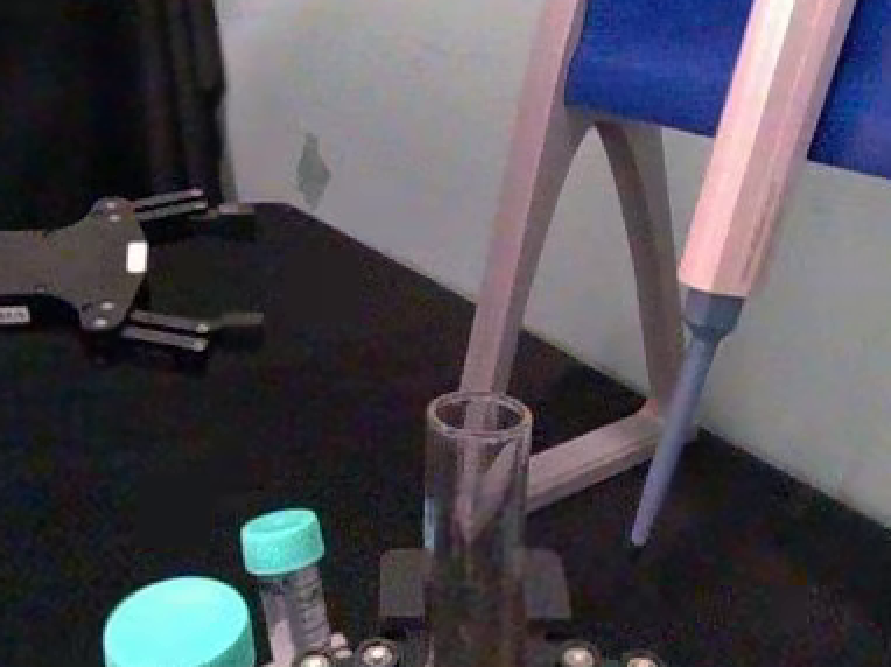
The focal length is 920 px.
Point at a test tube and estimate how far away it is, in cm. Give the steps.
Location: (462, 588)
Endpoints: (427, 577), (520, 579)
Size in pixels = sqrt((520 - 427)^2 + (579 - 577)^2) = 93 px
Real size ≈ 1.4 cm
Distance = focal length * real size / size in pixels = 920 * 1.4 / 93 = 13.8 cm
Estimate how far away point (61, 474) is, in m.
0.496
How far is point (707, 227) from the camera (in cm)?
28.8
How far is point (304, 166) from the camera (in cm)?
90.3
